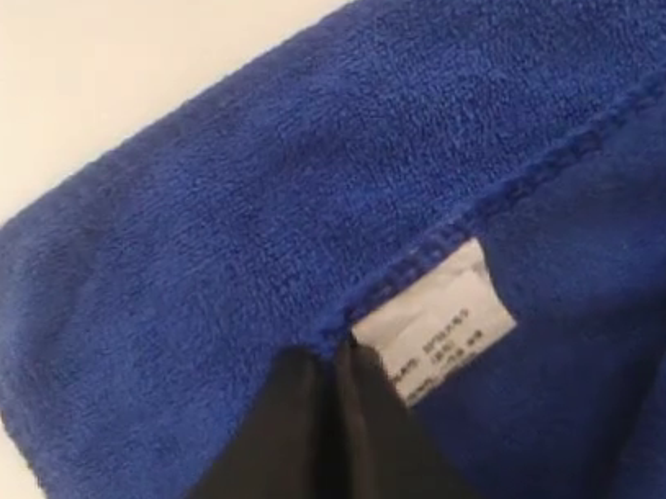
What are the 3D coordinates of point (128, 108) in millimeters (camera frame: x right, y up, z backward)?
(-44, 30, -171)

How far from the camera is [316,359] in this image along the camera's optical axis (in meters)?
0.113

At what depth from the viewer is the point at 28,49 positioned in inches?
6.80

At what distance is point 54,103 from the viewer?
6.78 inches

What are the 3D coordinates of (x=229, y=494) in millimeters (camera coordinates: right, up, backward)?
(-10, -24, -80)

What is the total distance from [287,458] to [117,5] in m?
0.121

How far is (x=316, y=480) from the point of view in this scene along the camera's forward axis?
0.313ft

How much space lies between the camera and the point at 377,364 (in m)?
0.111

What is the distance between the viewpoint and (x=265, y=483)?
0.268ft

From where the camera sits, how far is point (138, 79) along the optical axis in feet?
0.561

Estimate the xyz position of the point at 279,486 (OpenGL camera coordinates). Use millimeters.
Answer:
(-5, -23, -81)

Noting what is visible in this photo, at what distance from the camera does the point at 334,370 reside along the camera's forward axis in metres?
0.108

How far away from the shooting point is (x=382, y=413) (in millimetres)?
96
